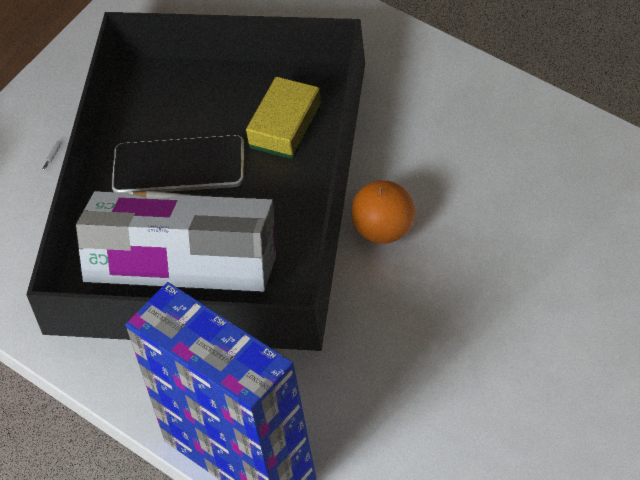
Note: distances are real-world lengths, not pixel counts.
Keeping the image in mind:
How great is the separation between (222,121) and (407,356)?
38.8 centimetres

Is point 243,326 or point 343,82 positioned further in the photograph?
point 343,82

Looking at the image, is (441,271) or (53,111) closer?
(441,271)

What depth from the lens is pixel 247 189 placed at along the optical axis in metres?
1.906

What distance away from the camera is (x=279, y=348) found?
177.9cm

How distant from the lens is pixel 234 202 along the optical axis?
1.809 metres

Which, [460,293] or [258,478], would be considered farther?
[460,293]

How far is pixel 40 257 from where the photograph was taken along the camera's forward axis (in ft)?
5.858

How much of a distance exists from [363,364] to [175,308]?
0.898 feet

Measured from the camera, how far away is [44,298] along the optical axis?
1760 mm

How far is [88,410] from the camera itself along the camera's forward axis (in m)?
1.758

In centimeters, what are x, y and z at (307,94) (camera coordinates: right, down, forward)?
(-1.4, -16.4, 193.7)

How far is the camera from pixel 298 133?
191.7cm

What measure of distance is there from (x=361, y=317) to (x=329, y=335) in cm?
3.9

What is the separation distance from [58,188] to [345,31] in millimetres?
379

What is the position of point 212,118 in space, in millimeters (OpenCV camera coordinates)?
(-124, -140, 1973)

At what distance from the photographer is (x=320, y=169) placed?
1.913 meters
